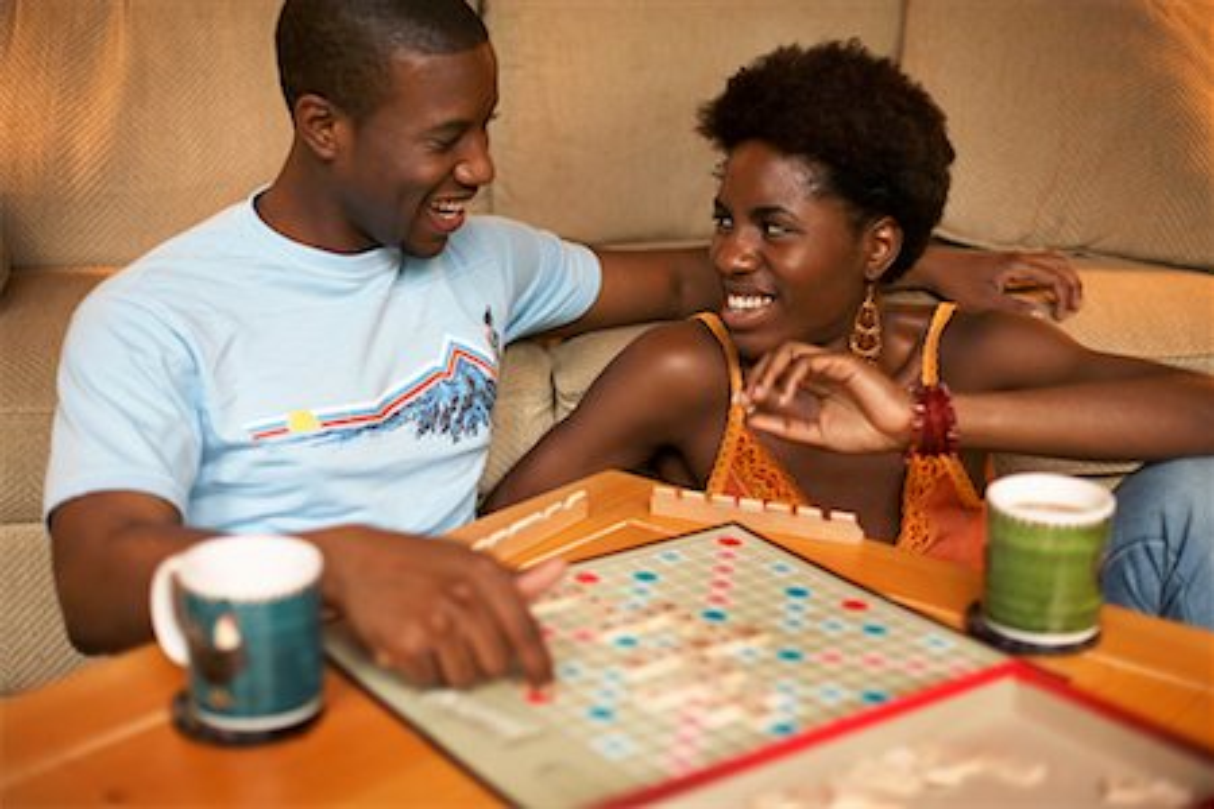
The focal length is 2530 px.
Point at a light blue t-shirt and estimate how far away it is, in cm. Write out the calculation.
Location: (303, 373)
Edges: (55, 422), (594, 297)
Size in pixels = sqrt((594 - 55)**2 + (422 - 297)**2) = 553 px
True size ~ 43.0 cm
Distance = focal length * true size / size in pixels = 2530 * 43.0 / 553 = 196.7 cm
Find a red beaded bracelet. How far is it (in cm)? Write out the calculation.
Location: (934, 422)
Edges: (932, 386), (934, 454)
Size in pixels = sqrt((934 - 932)**2 + (454 - 386)**2) = 68 px
True size ~ 5.1 cm
Distance = focal length * true size / size in pixels = 2530 * 5.1 / 68 = 189.8 cm
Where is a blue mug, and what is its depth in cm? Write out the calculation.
Location: (244, 632)
Edges: (222, 537), (268, 732)
Size in pixels = sqrt((268 - 222)**2 + (732 - 537)**2) = 200 px
True size ~ 11.9 cm
Distance = focal length * true size / size in pixels = 2530 * 11.9 / 200 = 150.5 cm
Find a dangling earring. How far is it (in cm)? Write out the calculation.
Location: (867, 327)
Edges: (864, 360), (870, 281)
Size in pixels = sqrt((870 - 864)**2 + (360 - 281)**2) = 79 px
True size ~ 6.8 cm
Distance = focal length * true size / size in pixels = 2530 * 6.8 / 79 = 217.8 cm
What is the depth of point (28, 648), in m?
2.430
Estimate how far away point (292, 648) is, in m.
1.505
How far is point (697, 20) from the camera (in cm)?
289.6
